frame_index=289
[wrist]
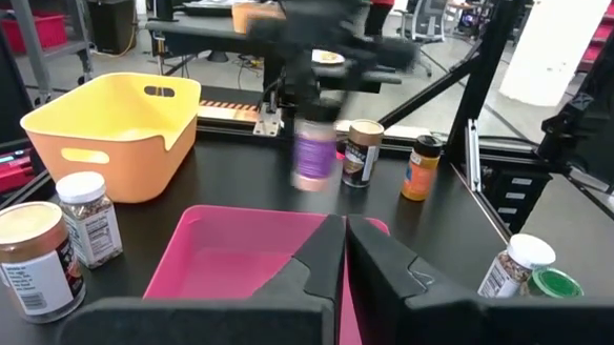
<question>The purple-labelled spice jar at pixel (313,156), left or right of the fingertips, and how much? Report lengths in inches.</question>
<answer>0.5 in to the left</answer>
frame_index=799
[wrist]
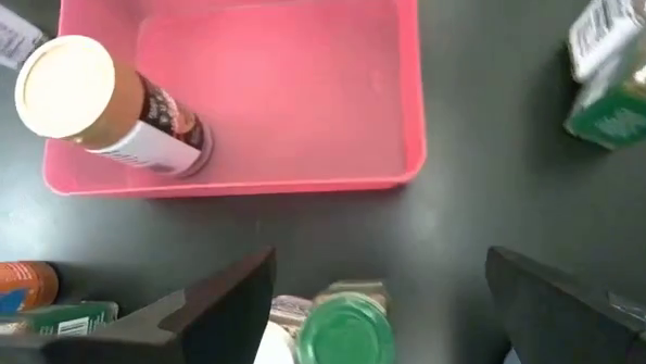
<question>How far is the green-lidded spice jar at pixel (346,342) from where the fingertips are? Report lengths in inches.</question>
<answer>2.7 in</answer>
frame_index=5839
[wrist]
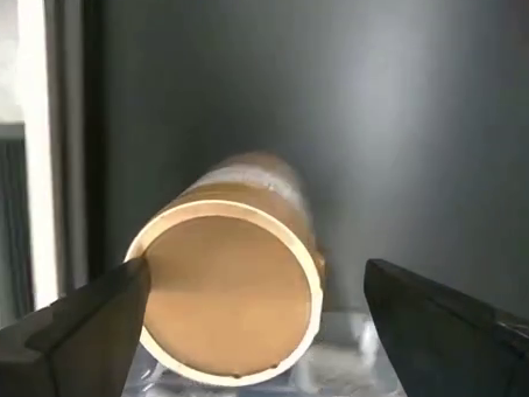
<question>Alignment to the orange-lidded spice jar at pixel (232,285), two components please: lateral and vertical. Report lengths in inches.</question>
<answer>0.3 in to the left, 0.0 in down</answer>
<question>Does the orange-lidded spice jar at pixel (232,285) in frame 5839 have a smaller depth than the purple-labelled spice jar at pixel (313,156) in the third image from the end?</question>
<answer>yes</answer>
